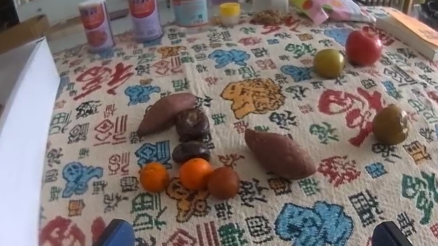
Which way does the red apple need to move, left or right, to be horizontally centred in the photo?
left
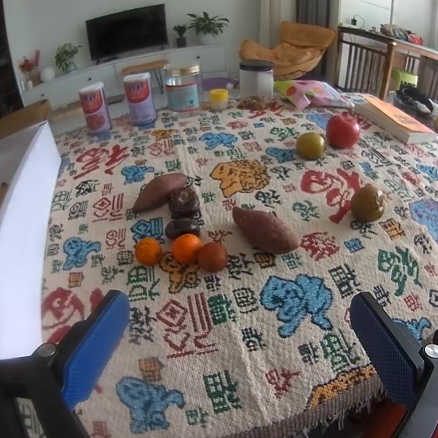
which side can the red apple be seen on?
right
